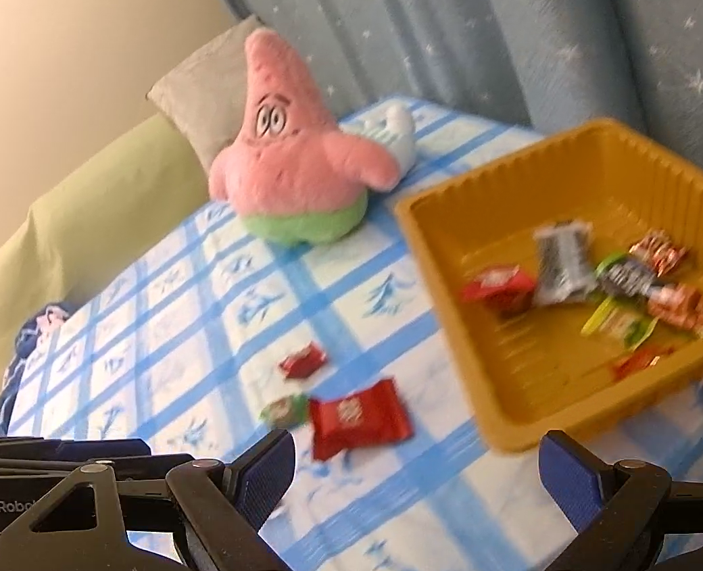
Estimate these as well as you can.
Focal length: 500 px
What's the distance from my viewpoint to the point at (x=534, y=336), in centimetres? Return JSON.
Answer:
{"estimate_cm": 33.2}
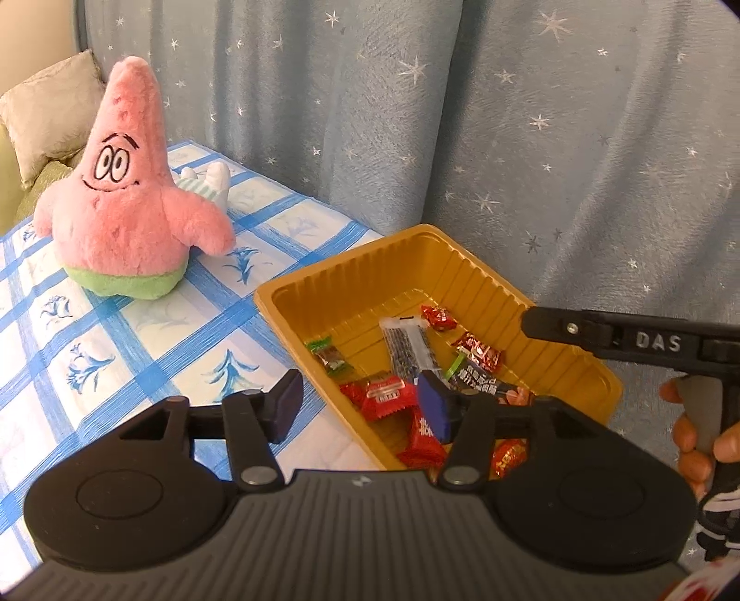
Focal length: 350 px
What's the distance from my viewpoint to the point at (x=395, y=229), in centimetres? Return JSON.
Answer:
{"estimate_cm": 43.6}
